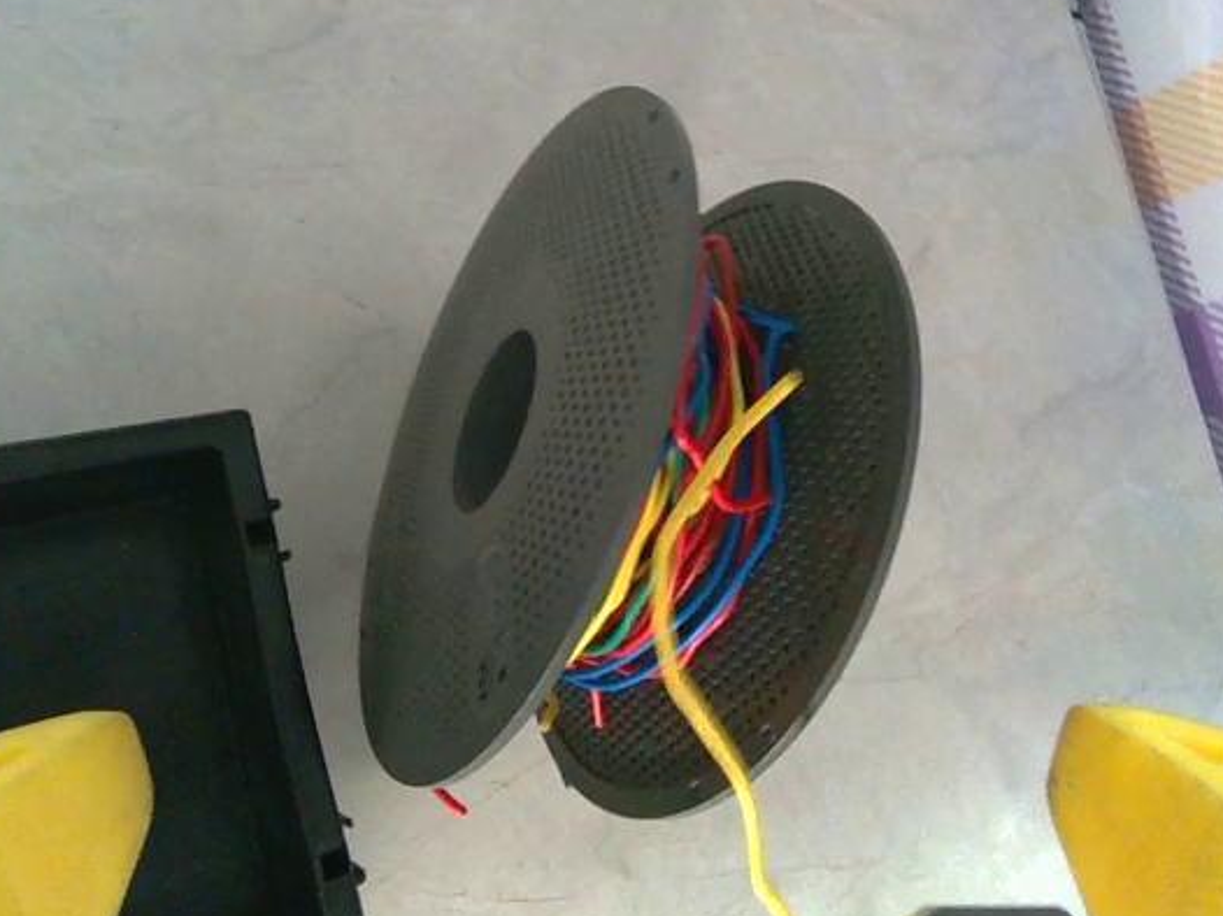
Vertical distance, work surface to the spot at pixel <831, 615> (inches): 7.0
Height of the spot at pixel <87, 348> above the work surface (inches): 0.0
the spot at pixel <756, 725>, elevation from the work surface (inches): 6.2
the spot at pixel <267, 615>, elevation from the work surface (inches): 3.1
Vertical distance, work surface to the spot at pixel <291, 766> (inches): 3.1
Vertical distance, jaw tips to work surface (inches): 9.9
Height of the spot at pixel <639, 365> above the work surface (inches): 7.3
